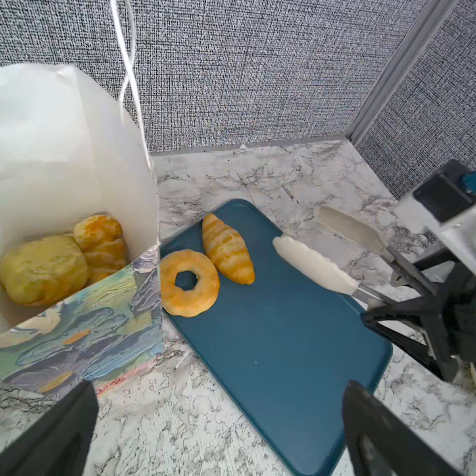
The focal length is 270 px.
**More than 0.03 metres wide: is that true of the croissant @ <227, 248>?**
yes

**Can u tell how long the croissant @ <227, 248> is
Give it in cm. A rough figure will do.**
14

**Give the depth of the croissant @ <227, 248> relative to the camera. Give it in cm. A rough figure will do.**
44

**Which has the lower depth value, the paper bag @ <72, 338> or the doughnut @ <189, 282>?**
paper bag

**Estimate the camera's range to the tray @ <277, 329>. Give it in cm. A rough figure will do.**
43

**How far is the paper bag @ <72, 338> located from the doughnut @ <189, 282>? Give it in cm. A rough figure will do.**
26

